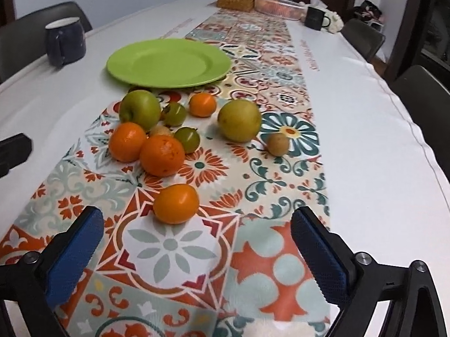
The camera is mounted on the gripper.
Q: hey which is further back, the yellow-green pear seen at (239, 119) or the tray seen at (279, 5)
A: The tray.
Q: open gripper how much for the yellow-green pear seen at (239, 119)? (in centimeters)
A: About 4.9 centimeters.
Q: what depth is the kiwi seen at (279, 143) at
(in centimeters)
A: About 24.7 centimeters.
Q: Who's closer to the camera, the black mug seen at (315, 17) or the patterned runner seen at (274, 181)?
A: The patterned runner.
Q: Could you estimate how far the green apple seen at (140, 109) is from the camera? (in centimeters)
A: About 24.6 centimeters.
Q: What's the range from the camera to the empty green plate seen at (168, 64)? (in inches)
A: About 16.3 inches.
